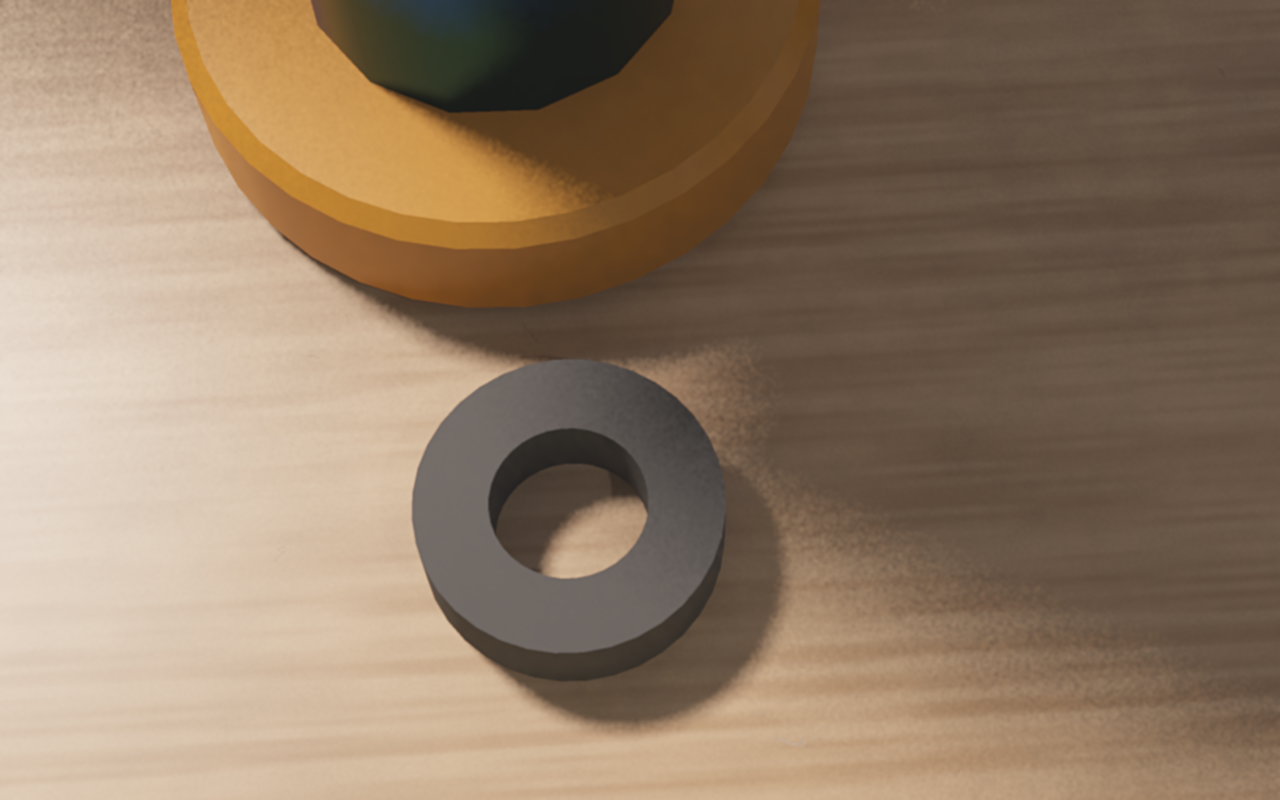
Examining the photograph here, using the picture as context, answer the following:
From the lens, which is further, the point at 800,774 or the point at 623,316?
the point at 623,316

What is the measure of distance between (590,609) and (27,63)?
19.1cm

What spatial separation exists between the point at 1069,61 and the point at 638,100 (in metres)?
0.11

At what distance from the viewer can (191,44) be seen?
0.48 metres

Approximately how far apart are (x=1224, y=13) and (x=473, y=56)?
180mm

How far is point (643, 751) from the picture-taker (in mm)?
452

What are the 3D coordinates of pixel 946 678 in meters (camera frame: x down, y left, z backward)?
(0.056, -0.061, -0.456)

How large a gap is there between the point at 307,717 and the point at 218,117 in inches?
4.95

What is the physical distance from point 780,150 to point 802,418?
0.06 m

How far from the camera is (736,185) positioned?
484mm

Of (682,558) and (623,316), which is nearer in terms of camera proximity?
(682,558)

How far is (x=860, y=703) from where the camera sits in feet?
1.49

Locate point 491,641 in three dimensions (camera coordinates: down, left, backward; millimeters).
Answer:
(47, 29, -446)

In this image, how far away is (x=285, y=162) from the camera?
0.47 metres

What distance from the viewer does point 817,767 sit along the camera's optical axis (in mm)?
450

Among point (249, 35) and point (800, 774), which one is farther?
point (249, 35)

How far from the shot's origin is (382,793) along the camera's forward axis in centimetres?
44.9

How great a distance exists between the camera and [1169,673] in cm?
45.6

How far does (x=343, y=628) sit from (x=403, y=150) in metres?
0.10

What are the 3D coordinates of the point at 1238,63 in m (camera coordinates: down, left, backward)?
(-0.076, -0.135, -0.513)

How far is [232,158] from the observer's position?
1.589 feet
